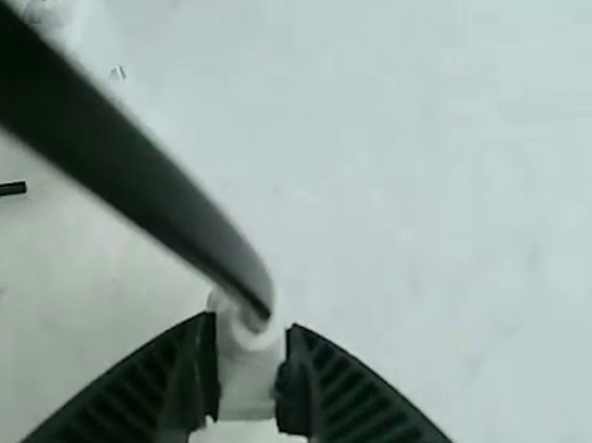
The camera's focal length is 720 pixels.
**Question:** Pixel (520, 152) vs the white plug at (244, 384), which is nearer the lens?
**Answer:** white plug at (244, 384)

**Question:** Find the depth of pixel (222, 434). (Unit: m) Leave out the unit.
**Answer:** 0.181

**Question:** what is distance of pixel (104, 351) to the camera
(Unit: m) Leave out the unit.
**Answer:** 0.194

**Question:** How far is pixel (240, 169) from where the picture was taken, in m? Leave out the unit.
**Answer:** 0.223

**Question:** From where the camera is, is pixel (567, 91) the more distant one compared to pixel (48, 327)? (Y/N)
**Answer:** Y

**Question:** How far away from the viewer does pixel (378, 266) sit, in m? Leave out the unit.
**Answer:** 0.204

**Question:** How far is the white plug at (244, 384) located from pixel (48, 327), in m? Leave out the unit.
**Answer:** 0.095

